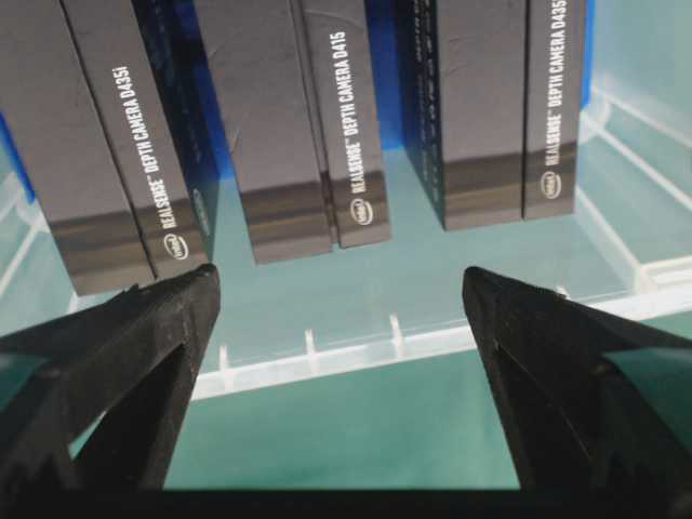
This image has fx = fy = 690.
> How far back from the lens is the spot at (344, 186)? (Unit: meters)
0.259 meters.
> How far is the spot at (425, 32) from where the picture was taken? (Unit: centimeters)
25.1 centimeters.
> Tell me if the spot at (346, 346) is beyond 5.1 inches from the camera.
Yes.
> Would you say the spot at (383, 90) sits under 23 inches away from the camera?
Yes.
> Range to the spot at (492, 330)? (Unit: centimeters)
14.8 centimeters.
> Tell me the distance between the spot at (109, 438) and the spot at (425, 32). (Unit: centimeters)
18.3 centimeters.
